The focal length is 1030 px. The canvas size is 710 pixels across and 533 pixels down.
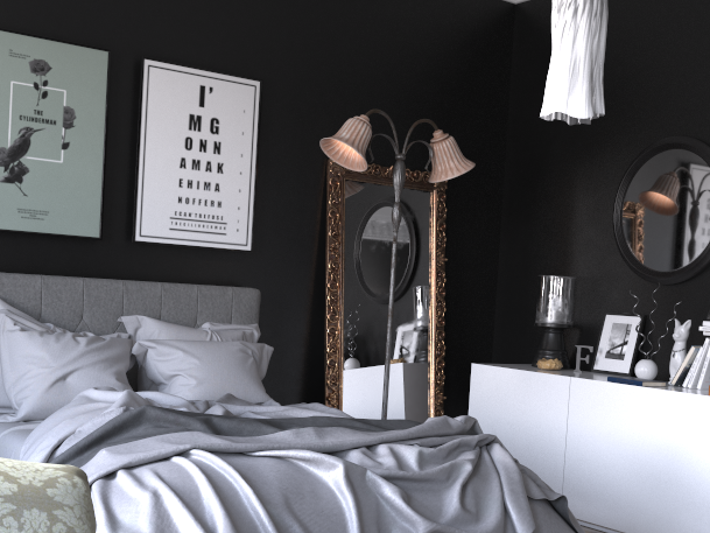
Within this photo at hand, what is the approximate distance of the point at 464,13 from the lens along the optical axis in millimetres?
7531

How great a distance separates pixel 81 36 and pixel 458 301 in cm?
317

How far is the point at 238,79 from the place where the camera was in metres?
6.48

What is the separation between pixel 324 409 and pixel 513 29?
3.73m

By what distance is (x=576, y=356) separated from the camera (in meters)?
7.02

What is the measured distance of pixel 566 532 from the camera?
13.9ft

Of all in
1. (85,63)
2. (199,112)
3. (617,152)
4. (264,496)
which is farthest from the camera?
(617,152)

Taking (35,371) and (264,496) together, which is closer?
(264,496)

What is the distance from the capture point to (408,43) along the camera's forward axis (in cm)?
726

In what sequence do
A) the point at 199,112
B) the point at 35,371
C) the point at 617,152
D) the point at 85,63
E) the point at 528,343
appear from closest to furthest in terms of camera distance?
the point at 35,371 → the point at 85,63 → the point at 199,112 → the point at 617,152 → the point at 528,343

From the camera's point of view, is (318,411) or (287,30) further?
(287,30)

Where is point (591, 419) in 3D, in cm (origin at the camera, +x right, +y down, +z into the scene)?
(139, 90, 599)

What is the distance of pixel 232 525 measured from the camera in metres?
3.38

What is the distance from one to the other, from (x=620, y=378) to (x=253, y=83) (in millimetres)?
2869

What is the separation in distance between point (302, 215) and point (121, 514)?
362 centimetres

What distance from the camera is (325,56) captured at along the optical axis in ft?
22.6

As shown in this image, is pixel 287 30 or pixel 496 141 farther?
pixel 496 141

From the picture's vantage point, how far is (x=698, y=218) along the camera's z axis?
20.4ft

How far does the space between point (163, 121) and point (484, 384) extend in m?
2.63

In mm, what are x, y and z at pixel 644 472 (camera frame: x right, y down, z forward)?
(1613, 1149, 5635)

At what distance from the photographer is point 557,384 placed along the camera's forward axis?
6.24 meters

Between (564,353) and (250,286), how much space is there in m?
2.15

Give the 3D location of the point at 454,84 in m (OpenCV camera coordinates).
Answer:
(0.71, -1.30, 7.49)
